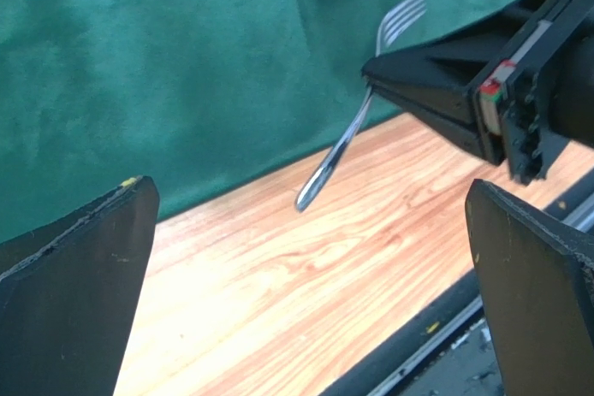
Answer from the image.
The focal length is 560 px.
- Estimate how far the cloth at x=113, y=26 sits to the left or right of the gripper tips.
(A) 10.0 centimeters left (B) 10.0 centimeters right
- (A) 10.0 centimeters left
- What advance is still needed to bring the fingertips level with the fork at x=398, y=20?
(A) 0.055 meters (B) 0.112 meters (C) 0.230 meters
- (C) 0.230 meters
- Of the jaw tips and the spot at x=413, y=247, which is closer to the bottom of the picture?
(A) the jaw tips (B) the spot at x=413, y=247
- (B) the spot at x=413, y=247
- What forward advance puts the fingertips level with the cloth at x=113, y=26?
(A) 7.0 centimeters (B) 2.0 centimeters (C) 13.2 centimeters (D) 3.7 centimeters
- (C) 13.2 centimeters
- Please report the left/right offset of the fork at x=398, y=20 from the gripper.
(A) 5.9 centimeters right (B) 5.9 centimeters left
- (A) 5.9 centimeters right
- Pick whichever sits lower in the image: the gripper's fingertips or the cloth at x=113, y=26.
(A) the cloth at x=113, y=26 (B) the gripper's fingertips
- (B) the gripper's fingertips
